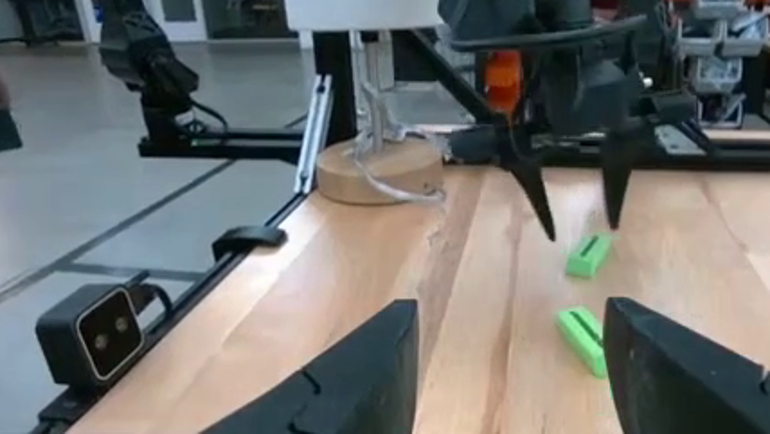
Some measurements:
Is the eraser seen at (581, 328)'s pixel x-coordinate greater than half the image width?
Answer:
Yes
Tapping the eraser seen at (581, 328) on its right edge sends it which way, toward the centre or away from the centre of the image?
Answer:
Toward the centre
